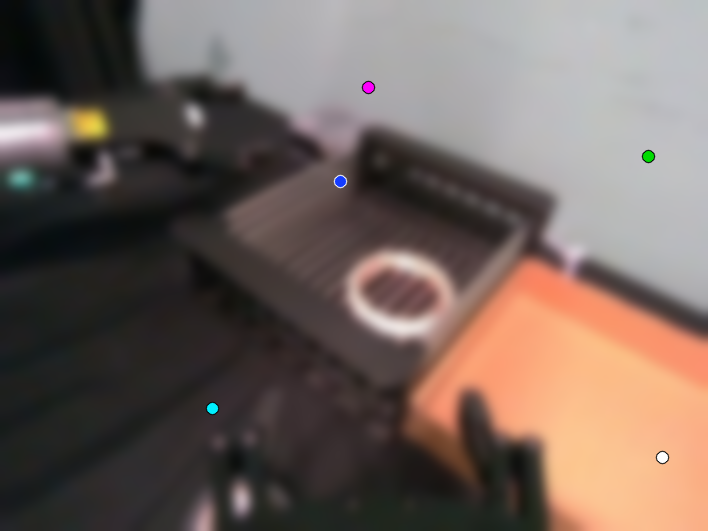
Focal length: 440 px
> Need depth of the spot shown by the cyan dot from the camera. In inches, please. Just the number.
12.2
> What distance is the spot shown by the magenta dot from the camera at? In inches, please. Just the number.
22.6
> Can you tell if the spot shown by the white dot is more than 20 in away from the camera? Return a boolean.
False
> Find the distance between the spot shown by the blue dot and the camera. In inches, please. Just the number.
18.4
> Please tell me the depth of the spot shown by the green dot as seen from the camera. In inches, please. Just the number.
15.6
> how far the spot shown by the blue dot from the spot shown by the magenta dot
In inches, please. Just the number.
7.3
